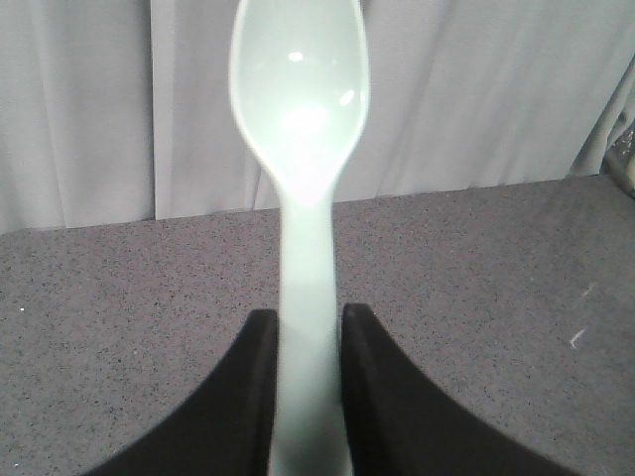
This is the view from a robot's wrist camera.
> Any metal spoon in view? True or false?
False
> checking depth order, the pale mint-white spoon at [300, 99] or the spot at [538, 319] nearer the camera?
The pale mint-white spoon at [300, 99]
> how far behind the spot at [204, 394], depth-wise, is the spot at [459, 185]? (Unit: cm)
72.7 centimeters
